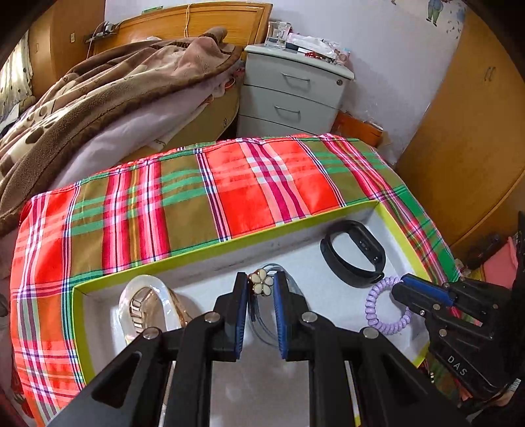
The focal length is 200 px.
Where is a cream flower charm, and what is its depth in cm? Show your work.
Position in the image: (263, 282)
Edge pixels: (258, 269), (266, 296)
Apparent size = √((266 − 258)² + (296 − 269)²) = 28 px
Actual size ≈ 1.9 cm
Depth = focal length × actual size ÷ apparent size = 200 × 1.9 ÷ 28 = 13.6 cm
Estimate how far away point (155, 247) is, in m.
0.153
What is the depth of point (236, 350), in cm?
6.3
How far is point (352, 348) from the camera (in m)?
0.060
